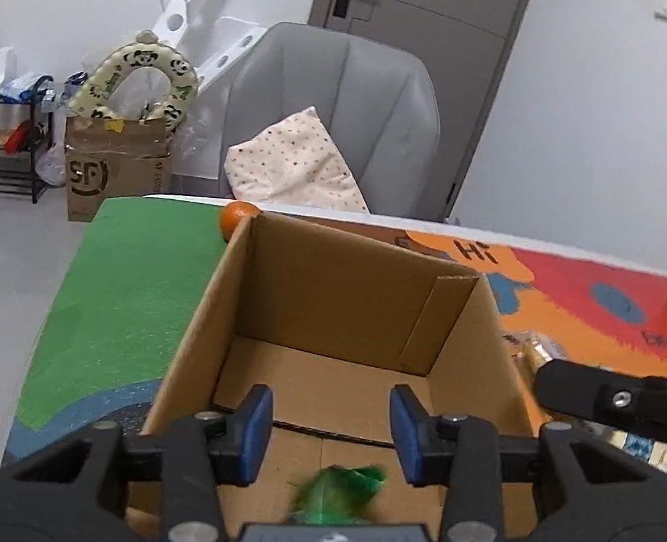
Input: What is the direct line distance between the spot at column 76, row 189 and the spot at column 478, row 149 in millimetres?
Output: 1733
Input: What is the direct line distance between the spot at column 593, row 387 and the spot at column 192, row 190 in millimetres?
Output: 1916
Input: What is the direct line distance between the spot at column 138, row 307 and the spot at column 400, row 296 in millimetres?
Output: 196
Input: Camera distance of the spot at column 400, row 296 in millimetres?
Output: 313
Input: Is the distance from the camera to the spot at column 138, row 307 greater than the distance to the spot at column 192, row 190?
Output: no
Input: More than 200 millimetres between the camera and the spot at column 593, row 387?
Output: no
